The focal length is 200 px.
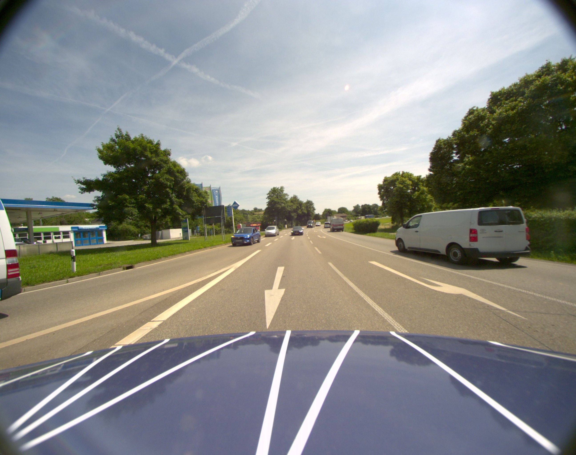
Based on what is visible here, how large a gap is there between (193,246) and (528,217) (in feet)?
63.2

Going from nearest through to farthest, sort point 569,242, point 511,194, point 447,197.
point 569,242, point 511,194, point 447,197

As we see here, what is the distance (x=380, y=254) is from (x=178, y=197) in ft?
71.1

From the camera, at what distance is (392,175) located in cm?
3009

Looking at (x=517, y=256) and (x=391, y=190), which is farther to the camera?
(x=391, y=190)

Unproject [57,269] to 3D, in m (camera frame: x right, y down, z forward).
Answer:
(-11.12, 1.90, 9.72)

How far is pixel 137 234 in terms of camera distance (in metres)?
58.8

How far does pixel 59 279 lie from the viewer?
24.8 feet

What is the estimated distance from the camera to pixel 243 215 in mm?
72919

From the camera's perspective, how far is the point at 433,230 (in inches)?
304

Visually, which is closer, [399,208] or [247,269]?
[247,269]

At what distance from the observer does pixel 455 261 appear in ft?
22.3

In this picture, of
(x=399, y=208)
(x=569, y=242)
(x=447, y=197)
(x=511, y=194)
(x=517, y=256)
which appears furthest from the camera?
(x=399, y=208)

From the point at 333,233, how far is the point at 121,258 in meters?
26.7

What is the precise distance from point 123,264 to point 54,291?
4.07m

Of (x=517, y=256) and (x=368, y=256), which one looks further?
(x=368, y=256)

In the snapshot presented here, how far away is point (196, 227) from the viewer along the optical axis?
5594 centimetres

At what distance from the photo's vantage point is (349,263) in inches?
333

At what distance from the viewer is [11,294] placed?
408cm

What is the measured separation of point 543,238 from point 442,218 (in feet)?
8.11

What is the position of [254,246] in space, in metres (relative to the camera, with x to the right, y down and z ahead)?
(-3.10, 1.50, 17.96)

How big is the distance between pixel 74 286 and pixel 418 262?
43.7ft

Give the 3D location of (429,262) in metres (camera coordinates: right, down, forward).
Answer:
(5.56, 1.28, 7.99)
